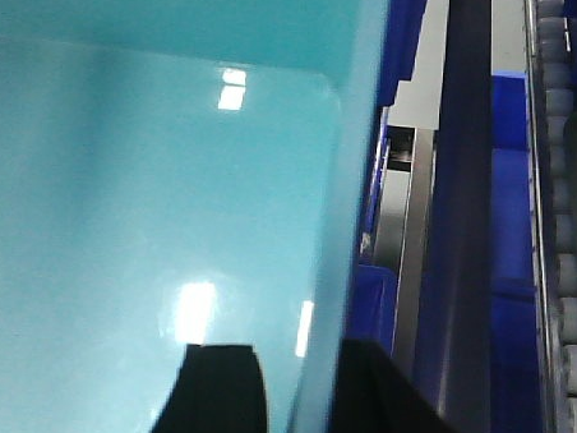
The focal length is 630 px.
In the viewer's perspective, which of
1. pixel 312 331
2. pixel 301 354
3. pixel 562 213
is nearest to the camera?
pixel 312 331

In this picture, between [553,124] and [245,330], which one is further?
[553,124]

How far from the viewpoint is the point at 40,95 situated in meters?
0.215

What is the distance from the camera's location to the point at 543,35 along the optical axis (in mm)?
625

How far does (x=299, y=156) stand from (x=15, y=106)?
98 mm

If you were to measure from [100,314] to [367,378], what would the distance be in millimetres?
127

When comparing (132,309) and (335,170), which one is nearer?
(335,170)

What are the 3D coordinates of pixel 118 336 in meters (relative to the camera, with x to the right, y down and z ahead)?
(-0.055, 0.039, 0.204)

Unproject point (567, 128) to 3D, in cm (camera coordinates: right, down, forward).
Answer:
(22.7, -7.2, 52.1)

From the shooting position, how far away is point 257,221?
218mm

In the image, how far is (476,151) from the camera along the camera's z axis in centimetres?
44.5

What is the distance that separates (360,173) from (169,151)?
4.33 inches

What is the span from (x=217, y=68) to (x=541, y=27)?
508 mm

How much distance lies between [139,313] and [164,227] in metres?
0.029

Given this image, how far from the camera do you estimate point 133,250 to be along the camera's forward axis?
20.6 cm

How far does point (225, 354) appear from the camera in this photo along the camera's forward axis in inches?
4.17

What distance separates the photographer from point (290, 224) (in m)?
0.222

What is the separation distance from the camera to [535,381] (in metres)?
0.405

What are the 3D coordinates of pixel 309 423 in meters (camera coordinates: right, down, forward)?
(0.003, 0.027, 0.084)

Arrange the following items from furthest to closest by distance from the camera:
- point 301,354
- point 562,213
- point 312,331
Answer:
point 562,213 → point 301,354 → point 312,331

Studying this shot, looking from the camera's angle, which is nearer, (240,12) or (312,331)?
(312,331)

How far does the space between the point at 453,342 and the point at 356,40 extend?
0.882 ft

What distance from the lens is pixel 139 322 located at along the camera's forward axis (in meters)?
0.206
